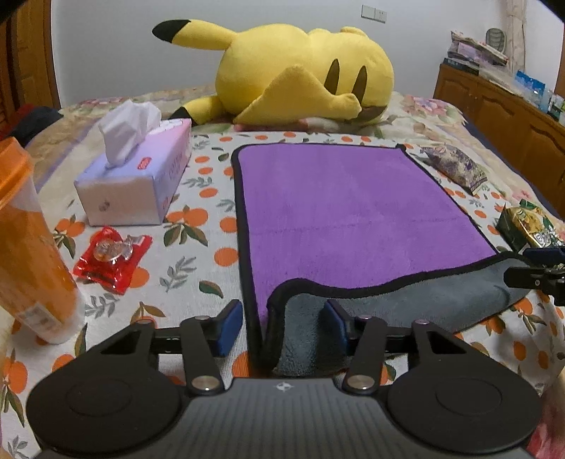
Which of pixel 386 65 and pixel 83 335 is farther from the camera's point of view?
pixel 386 65

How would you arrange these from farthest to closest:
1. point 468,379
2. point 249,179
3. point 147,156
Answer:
point 249,179, point 147,156, point 468,379

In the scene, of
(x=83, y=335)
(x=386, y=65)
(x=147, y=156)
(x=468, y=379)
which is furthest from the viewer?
(x=386, y=65)

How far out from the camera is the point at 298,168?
1.059 ft

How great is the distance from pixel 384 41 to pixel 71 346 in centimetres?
190.3

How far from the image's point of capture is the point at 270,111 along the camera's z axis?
0.42 metres

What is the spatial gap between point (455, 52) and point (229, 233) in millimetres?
2017

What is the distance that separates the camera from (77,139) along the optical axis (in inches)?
15.37

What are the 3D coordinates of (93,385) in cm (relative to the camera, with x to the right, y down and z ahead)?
(-5.0, 3.7, 4.7)

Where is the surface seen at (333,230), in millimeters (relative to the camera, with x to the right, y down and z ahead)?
(45, -13, 243)

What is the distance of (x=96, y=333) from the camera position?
148 mm

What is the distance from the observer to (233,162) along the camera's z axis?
1.055ft

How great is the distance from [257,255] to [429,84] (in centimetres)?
199.8

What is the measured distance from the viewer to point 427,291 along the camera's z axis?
0.18 metres

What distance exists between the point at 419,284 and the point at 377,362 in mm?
144

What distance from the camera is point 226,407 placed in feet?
0.17

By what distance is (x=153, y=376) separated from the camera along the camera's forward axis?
0.06 metres

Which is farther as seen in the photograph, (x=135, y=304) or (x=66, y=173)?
(x=66, y=173)

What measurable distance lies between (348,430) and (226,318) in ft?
0.26

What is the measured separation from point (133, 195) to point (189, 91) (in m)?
0.66

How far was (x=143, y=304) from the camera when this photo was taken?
0.17 meters

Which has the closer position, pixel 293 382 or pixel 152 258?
pixel 293 382

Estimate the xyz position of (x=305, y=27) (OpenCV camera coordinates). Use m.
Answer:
(0.119, -1.247, 1.118)
